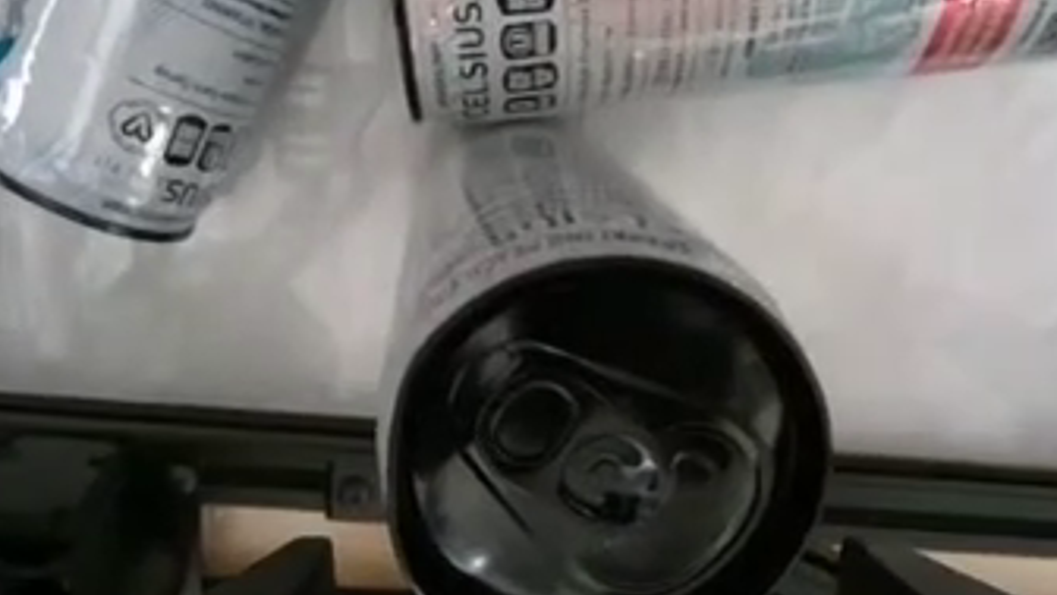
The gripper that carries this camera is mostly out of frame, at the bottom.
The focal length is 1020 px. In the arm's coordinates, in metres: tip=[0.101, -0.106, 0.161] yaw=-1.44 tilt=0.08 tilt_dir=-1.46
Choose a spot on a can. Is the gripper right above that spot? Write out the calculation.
Can: pixel (599, 454)
Going straight down, the gripper lands at: (556, 507)
Error right in the image ≈ 0.005 m
Error up in the image ≈ 0.006 m
Image right, in the arm's axes = (cos(yaw), sin(yaw)) = (cos(-1.44), sin(-1.44)) = (0.130, -0.991)
Image up, in the arm's axes = (-sin(yaw), cos(yaw)) = (0.991, 0.130)
Move = error right * image right + error up * image up = 0.005 * (0.130, -0.991) + 0.006 * (0.991, 0.130) = (0.007, -0.004) m
New position = tip + move = (0.101, -0.106) + (0.007, -0.004) = (0.108, -0.110) m
Distance to move = sqrt(0.007^2 + (-0.004)^2) = 0.008 m
Lined up (within 0.02 m)? 0.008 < 0.02, so yes
